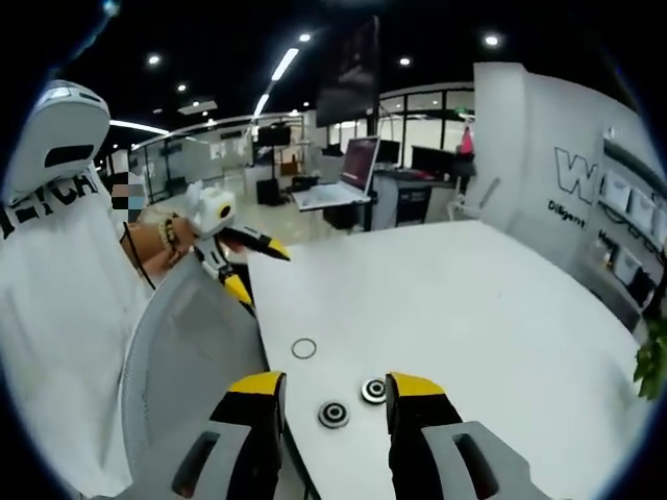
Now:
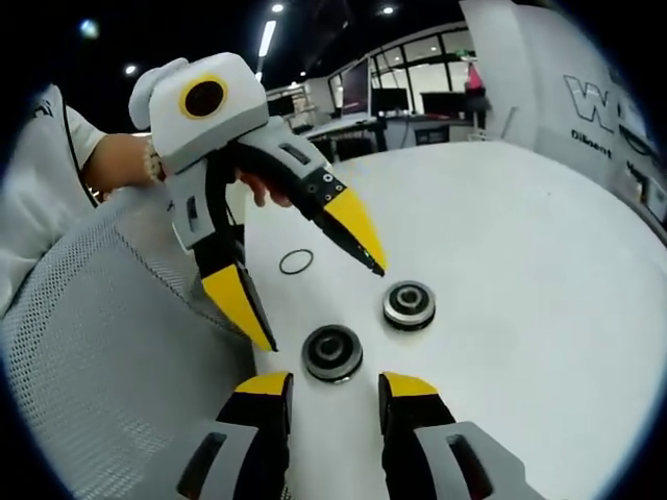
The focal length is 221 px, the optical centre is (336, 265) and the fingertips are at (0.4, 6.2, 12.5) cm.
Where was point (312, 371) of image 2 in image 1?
[323, 422]
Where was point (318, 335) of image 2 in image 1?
[328, 405]
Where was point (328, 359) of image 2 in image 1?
[334, 418]
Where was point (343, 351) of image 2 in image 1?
[342, 414]
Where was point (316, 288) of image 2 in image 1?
[321, 371]
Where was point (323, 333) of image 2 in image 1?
[331, 404]
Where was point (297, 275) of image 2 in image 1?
[306, 360]
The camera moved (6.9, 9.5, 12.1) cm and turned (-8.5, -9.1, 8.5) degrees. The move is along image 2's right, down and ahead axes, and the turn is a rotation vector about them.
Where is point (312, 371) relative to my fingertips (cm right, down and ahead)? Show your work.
In image 1: (323, 422)
Lens distortion: too large to triangulate
Depth ≈ 13.4 cm
Right of the camera ≈ -1.6 cm
Down from the camera ≈ 7.0 cm
From the fingertips = (right, down, depth) - fingertips = (-1.6, 7.0, 13.4) - (0.4, 6.2, 12.5) = (-2.0, 0.8, 0.9) cm
If I closed now, would that point be between the fingertips? maybe
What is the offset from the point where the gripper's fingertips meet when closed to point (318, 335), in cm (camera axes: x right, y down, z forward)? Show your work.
In image 1: (328, 405)
Lens distortion: large, but it has little effect on this depth
Without the rotation = (328, 405) rotated by (8.5, 9.1, -8.5) degrees = (380, 361)
Parallax in x = 380 - 318 = 62 px
Pixels from centre = 380 - 336 = 44 px
Depth = (focal length * move right - pixels from centre * move ahead) / parallax = (221 * 6.9 - 44 * 12.1) / 62 = (1524.9 - 532.4) / 62 = 992.5 / 62 = 16.0 cm
Right of the camera ≈ -1.3 cm
Down from the camera ≈ 5.3 cm
From the fingertips = (right, down, depth) - fingertips = (-1.3, 5.3, 16.0) - (0.4, 6.2, 12.5) = (-1.7, -0.9, 3.5) cm
If I closed now, would that point be between the fingertips? no
